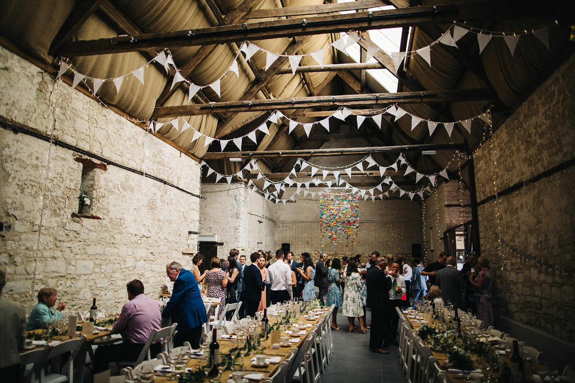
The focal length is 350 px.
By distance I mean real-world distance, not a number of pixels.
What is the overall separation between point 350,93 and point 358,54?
4.30 metres

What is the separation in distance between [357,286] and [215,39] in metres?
4.89

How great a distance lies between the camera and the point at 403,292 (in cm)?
597

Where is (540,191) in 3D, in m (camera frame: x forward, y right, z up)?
(4.43, 3.17, 0.00)

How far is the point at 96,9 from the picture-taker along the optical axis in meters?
4.52

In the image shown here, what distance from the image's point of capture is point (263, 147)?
10734mm

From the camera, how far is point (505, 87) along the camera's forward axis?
506cm

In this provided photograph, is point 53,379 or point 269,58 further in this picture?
point 269,58

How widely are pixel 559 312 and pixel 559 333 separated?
237mm

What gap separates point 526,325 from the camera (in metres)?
4.89

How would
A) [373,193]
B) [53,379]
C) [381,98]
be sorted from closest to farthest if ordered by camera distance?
1. [53,379]
2. [381,98]
3. [373,193]

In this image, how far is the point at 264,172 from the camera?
1286cm

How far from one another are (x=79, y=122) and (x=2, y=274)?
3.12 meters

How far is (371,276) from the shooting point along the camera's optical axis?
568cm

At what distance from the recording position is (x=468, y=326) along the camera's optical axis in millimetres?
3600

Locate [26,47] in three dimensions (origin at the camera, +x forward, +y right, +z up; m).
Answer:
(4.11, -3.04, 1.68)

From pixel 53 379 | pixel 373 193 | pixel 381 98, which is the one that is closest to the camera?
pixel 53 379

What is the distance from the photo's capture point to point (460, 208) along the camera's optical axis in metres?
10.4

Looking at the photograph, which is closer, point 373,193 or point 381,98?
point 381,98

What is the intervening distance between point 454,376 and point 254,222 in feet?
34.1

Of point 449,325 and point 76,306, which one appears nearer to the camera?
point 449,325

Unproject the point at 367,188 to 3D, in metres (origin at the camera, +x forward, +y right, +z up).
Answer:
(15.58, 3.54, 0.14)

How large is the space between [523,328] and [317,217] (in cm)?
1127
